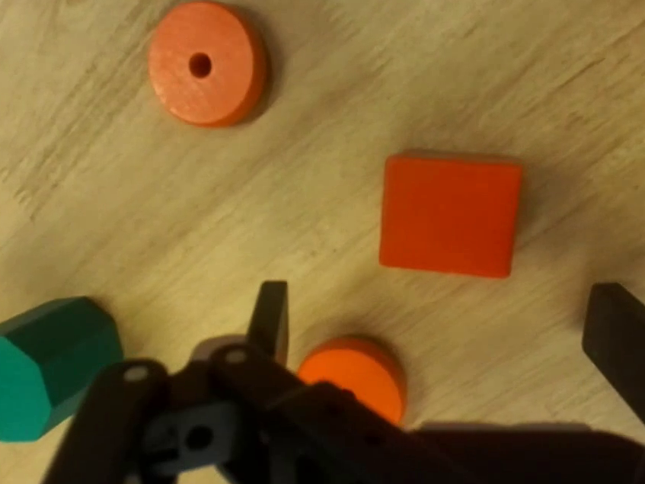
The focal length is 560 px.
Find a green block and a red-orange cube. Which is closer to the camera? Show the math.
Green block: at (36, 373), depth ≈ 17.4 cm
Red-orange cube: at (451, 216), depth ≈ 13.6 cm
Compare the depths: 13.6 < 17.4
Answer: red-orange cube
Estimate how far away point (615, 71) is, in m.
0.150
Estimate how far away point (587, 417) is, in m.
0.172
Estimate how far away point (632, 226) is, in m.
0.157
